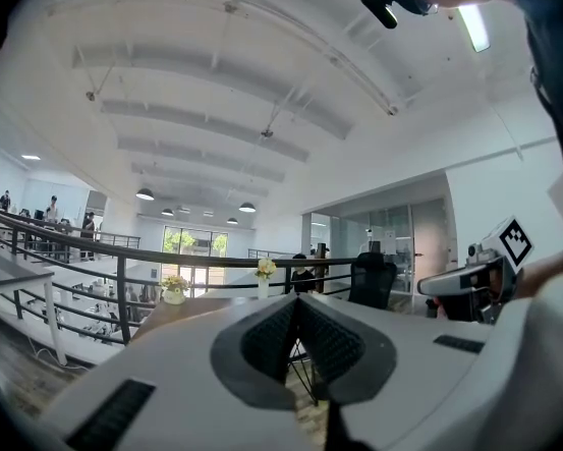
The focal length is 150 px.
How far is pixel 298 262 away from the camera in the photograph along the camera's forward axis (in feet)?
4.90

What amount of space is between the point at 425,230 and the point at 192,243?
305.85 inches

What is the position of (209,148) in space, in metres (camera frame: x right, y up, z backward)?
(-2.085, 2.172, -3.872)

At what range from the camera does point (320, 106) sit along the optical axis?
2.32 metres

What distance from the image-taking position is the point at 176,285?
2.563 feet

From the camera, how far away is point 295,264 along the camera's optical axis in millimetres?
1465

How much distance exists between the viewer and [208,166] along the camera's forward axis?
4.59 m

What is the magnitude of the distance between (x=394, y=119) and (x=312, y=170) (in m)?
2.34

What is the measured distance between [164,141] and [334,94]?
438.9 centimetres

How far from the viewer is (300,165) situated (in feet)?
14.55

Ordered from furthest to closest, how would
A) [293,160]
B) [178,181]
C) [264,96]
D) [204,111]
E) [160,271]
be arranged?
[160,271], [178,181], [293,160], [204,111], [264,96]

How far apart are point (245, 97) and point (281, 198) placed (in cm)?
348.3

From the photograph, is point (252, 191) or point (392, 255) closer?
point (392, 255)

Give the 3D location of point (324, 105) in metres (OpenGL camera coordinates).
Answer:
(0.755, 2.209, -2.279)

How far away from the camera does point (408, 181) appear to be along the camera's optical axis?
5.851 feet

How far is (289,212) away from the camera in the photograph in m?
4.81

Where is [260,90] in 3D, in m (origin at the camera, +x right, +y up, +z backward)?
(-0.395, 2.238, -2.015)

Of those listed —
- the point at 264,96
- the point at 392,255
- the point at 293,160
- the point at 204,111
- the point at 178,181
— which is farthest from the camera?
the point at 178,181

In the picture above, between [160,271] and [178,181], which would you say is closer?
[178,181]

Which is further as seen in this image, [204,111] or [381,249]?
[381,249]

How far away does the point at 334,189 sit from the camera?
310.5cm

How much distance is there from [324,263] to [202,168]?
4.94 m

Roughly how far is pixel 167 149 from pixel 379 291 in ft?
18.63
